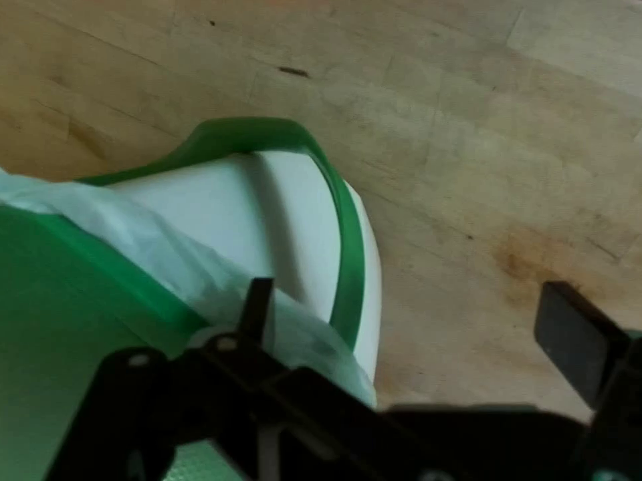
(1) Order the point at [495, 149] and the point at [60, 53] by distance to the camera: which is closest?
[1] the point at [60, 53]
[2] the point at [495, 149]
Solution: 2
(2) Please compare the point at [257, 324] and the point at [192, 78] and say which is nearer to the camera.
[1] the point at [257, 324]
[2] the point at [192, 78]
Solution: 1
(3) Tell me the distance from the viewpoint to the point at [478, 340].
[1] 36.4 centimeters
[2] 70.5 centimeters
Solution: 1
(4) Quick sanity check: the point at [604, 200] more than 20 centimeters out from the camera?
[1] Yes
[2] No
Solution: 1
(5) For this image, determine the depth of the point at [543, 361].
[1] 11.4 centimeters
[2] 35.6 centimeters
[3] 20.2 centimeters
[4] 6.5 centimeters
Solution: 2
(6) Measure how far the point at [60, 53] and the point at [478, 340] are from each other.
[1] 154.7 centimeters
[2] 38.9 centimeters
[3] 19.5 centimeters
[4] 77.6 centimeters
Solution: 2
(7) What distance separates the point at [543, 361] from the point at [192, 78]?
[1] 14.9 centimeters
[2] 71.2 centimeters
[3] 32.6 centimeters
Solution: 3
